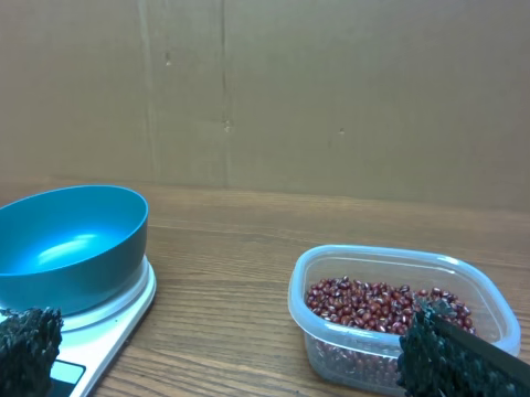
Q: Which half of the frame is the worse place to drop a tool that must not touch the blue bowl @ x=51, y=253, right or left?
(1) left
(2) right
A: 1
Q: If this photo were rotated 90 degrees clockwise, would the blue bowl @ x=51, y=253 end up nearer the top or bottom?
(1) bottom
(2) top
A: 2
